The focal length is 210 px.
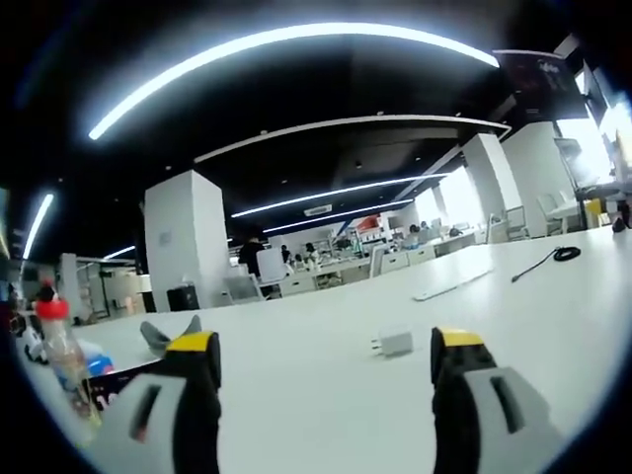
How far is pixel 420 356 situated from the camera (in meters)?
0.232

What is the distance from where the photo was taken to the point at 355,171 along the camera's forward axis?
4479mm

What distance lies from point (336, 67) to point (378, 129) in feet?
5.131

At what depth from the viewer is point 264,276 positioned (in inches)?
98.00

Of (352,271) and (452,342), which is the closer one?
(452,342)

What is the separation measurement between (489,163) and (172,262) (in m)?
6.007

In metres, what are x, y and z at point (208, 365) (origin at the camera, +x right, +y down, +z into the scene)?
(-0.050, 0.058, 0.070)

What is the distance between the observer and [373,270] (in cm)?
184.6

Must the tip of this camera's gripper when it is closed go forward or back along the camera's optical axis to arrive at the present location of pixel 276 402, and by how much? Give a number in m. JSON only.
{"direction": "forward", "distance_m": 0.071}

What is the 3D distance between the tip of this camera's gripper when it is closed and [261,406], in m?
0.188

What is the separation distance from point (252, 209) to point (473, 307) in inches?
193.40

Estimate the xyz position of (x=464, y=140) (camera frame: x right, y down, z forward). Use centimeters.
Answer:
(338.9, -225.7, 366.8)

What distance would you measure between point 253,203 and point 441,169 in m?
5.072

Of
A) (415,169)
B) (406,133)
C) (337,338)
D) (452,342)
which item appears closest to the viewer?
(452,342)

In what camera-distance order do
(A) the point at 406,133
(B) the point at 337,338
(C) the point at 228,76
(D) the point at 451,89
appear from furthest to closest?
(A) the point at 406,133, (D) the point at 451,89, (C) the point at 228,76, (B) the point at 337,338

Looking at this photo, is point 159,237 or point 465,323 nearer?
point 465,323

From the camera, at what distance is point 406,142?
11.967 ft

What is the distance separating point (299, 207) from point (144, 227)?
3.500 meters

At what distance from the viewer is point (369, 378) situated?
8.62 inches

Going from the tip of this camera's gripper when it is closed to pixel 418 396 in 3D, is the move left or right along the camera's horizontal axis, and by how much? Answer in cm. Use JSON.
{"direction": "right", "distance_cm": 10.5}

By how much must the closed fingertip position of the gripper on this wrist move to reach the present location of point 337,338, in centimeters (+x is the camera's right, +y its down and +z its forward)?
(3.6, 15.9, 26.7)

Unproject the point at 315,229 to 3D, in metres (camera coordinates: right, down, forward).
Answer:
(-0.133, -0.164, 5.021)

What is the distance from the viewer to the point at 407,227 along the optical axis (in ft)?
16.705

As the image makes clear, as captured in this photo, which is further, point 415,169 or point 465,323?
point 415,169

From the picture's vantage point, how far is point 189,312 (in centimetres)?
102.5

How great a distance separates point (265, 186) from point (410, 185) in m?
3.668

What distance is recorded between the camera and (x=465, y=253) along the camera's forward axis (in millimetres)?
940
